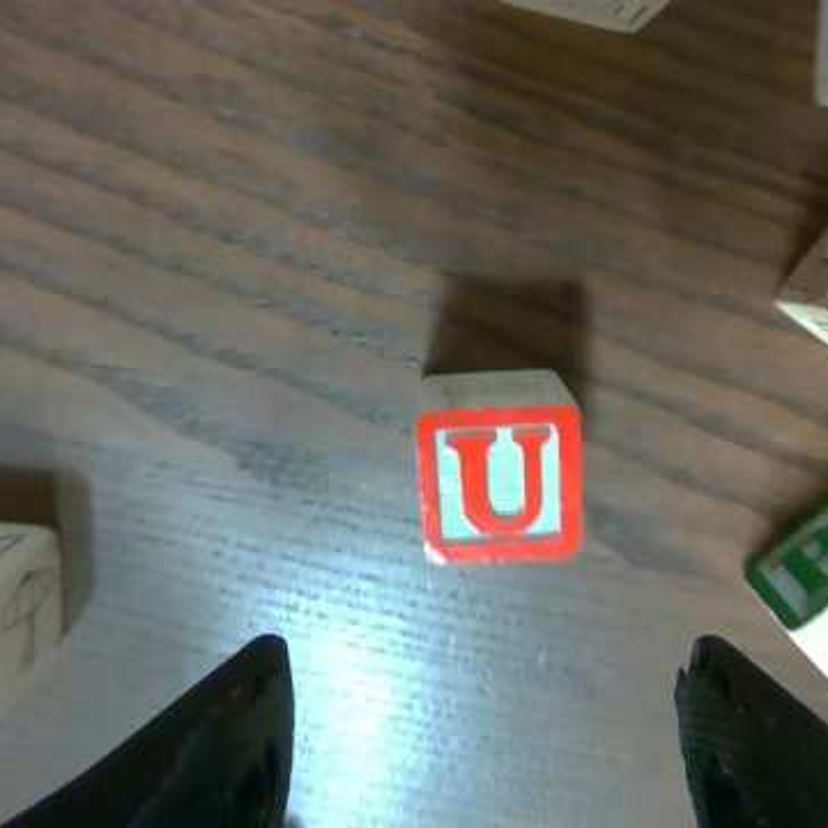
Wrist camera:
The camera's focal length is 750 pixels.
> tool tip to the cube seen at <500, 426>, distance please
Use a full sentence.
The Euclidean distance from the gripper fingertips to the cube seen at <500, 426> is 0.050 m.
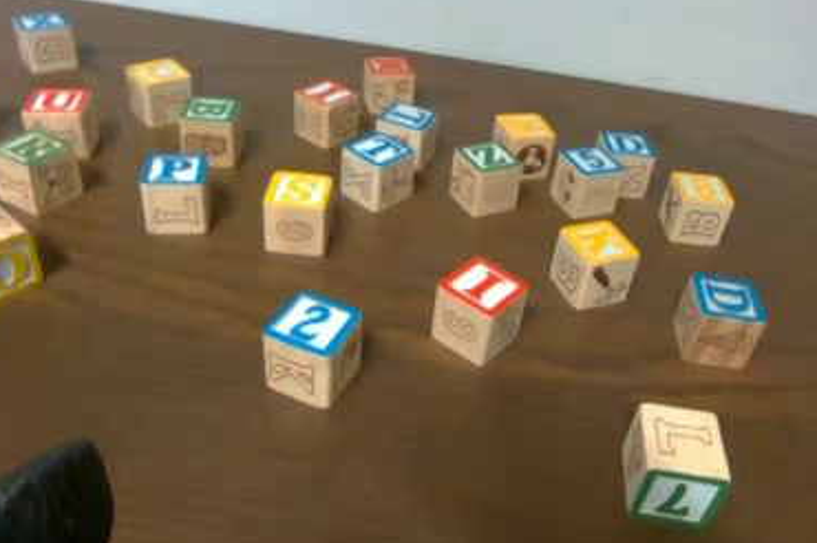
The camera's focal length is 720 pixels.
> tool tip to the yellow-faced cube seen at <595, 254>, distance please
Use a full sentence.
The Euclidean distance from the gripper fingertips to the yellow-faced cube seen at <595, 254> is 0.259 m.
